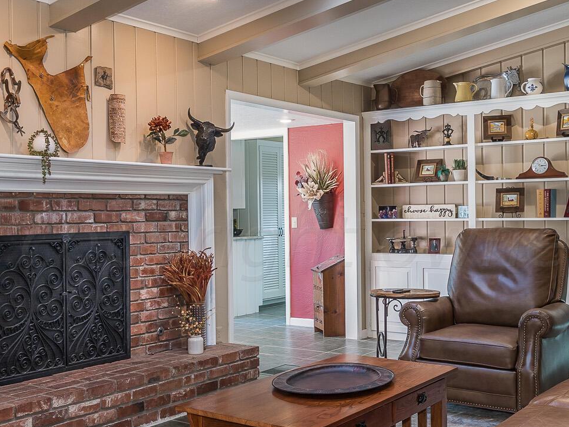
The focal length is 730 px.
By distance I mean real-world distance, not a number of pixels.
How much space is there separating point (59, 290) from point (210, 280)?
1.12 m

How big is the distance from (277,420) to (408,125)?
5022mm

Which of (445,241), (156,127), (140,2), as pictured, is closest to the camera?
(140,2)

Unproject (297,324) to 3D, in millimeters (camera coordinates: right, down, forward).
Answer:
(151, 1229, 8025)

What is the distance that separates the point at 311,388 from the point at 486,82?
442cm

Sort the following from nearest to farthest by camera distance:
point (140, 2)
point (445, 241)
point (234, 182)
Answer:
point (140, 2) → point (445, 241) → point (234, 182)

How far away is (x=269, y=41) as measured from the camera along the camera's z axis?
5.06m

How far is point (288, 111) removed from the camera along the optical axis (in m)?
6.24

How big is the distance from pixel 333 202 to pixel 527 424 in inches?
205

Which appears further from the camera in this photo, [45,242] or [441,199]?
[441,199]

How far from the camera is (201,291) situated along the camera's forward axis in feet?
16.0

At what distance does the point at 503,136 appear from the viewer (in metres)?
6.26

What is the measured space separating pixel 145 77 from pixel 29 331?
180 cm

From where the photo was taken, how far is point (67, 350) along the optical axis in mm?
4281

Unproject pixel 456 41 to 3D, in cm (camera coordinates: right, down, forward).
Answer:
(143, -142, 604)

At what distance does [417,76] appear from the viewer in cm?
676

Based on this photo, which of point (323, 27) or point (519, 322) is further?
point (323, 27)

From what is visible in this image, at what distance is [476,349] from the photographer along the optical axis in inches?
159

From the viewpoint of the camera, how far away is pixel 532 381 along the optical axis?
12.7ft

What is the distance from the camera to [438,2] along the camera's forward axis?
16.9 feet

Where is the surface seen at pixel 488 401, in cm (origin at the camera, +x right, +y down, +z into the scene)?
(114, 105, 398)

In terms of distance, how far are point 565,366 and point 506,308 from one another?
0.48 m
